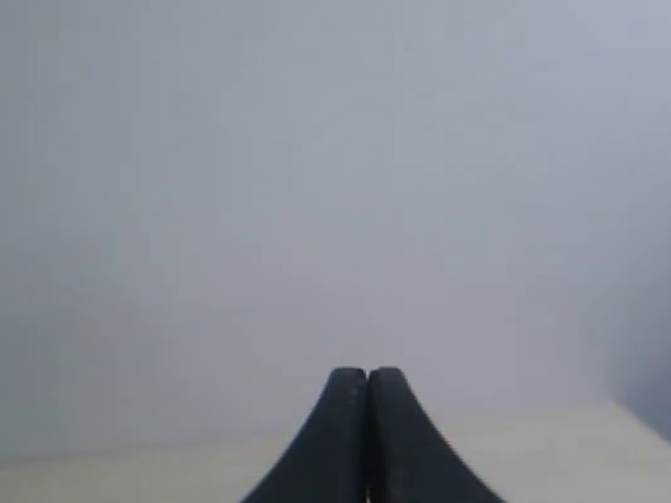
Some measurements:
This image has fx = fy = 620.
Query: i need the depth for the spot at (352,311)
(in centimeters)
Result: Approx. 70.4 cm
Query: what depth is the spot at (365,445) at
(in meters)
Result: Approx. 0.092 m
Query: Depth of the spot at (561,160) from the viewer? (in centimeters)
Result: Approx. 69.0 cm
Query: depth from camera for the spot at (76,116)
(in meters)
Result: Approx. 0.633 m
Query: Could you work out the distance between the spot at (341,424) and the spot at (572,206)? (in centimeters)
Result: Approx. 67.2 cm
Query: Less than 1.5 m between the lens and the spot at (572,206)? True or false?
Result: True
